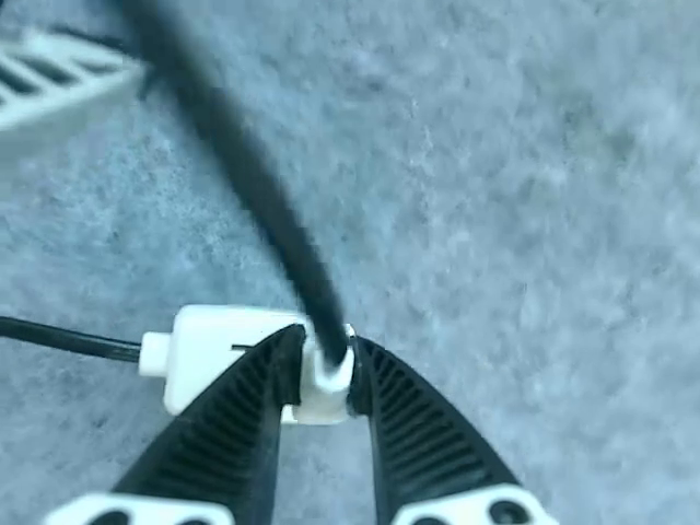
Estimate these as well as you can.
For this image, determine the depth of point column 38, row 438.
Estimated at 0.151 m.

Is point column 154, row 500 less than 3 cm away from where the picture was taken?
No.

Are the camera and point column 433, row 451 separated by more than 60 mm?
Yes.

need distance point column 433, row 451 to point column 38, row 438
They're about 0.129 m apart.

